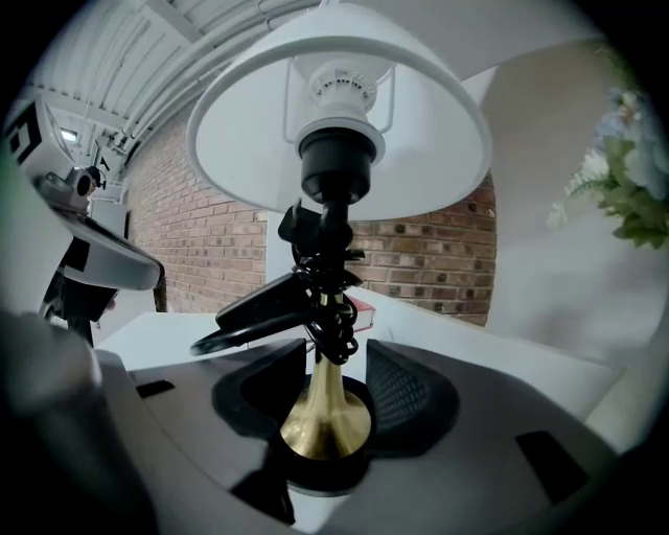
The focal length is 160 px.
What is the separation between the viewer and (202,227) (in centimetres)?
74.5

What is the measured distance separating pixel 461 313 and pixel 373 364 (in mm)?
673

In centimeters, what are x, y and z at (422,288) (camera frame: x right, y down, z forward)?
(33.2, 9.2, 55.5)

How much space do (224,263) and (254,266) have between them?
20.8cm

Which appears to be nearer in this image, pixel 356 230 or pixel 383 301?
pixel 383 301

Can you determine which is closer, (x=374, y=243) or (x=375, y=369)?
(x=375, y=369)

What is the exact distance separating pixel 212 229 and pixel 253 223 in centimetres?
29.7

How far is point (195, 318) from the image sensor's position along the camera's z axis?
0.314 meters

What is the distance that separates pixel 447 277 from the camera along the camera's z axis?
533 millimetres

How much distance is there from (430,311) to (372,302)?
14.2 cm

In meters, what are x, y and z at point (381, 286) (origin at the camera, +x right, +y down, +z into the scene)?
(0.172, 0.083, 0.586)

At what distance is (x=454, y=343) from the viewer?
18.3cm

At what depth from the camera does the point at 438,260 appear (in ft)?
1.761

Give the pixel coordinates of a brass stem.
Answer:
[326, 412]

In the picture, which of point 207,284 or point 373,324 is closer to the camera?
point 373,324

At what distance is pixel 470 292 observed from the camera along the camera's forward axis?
51.6 centimetres

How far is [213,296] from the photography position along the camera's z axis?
2.478 ft

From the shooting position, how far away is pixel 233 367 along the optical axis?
0.191ft
